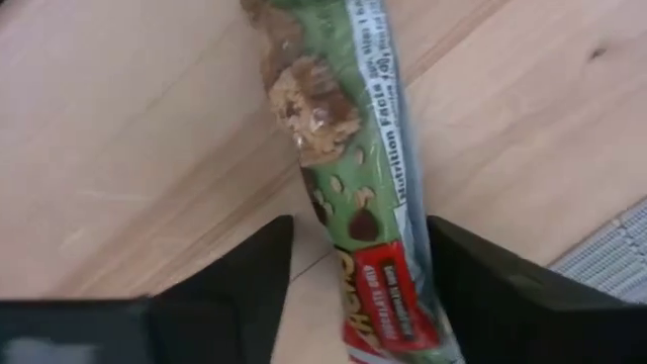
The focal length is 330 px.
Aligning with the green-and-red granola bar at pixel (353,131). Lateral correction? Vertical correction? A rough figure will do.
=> left: 4 millimetres and up: 40 millimetres
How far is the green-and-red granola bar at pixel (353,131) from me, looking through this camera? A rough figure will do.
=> ~76 millimetres
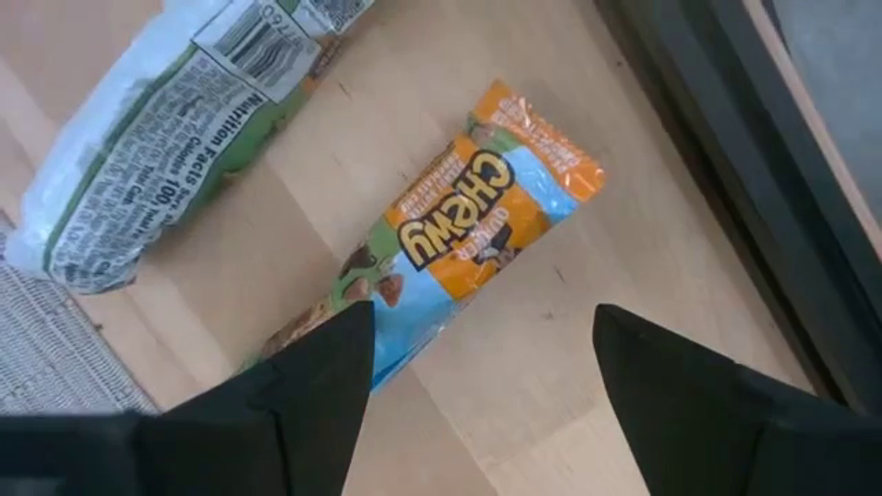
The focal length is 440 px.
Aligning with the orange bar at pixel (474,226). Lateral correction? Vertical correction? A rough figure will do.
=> left: 3 millimetres and up: 24 millimetres
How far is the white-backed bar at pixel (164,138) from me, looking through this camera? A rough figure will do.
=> ~101 millimetres
